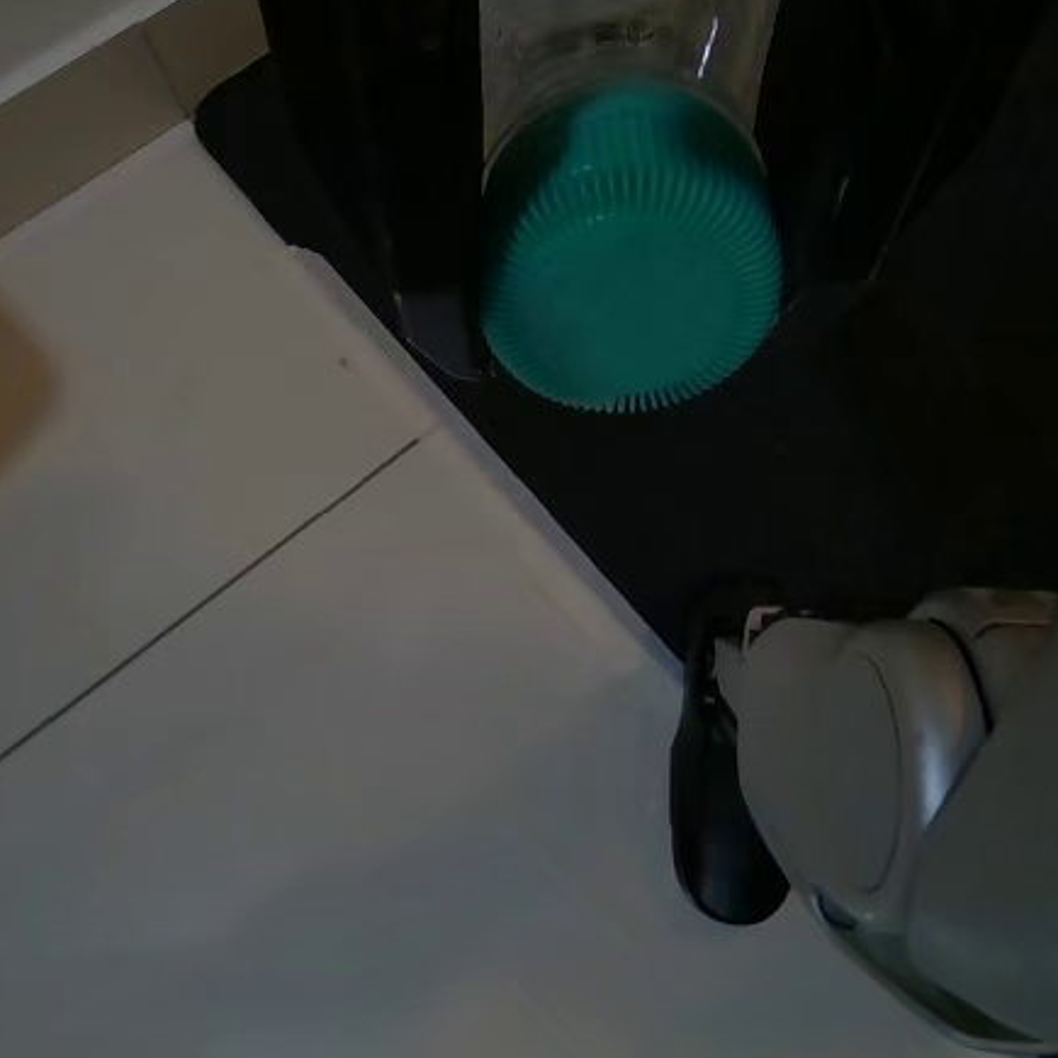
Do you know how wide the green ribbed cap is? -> about 24 millimeters
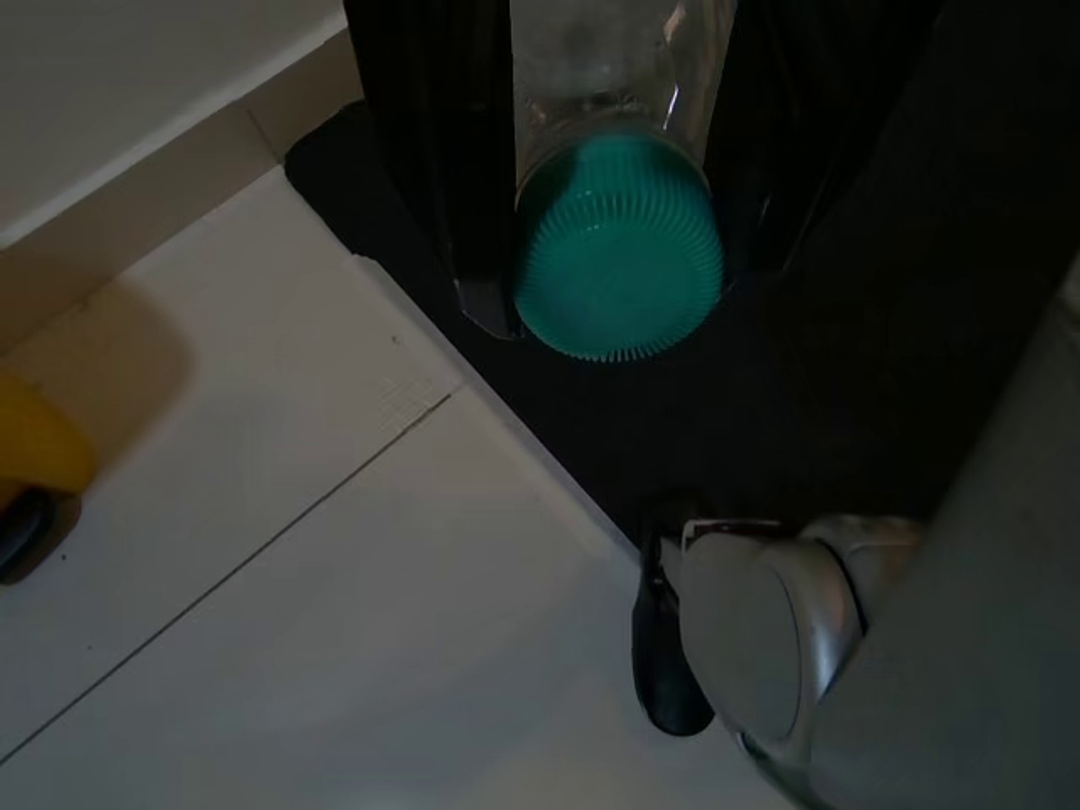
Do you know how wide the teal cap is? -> about 24 millimeters
